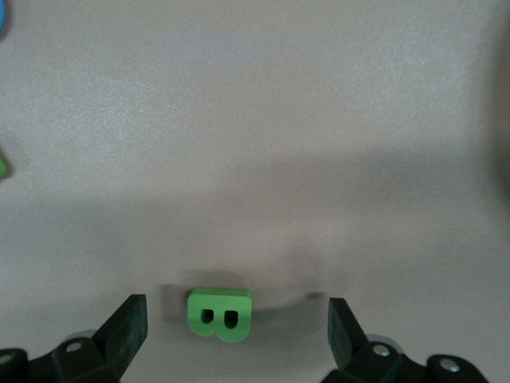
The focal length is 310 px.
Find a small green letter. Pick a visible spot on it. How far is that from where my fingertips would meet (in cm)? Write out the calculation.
Where the fingertips would meet: at (238, 311), depth ≈ 16.4 cm
Small green letter: at (220, 311), depth ≈ 14.3 cm
Forward = object depth - fingertip depth = 14.3 - 16.4 = -2.1 cm
Right of the fingertips ≈ -0.7 cm
Down from the fingertips ≈ -0.8 cm
Distance = sqrt(forward^2 + right^2 + down^2) = sqrt((-2.1)^2 + (-0.7)^2 + (-0.8)^2) = 2.4 cm
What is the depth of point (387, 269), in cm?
14.7
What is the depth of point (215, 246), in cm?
14.9
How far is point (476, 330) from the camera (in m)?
0.150
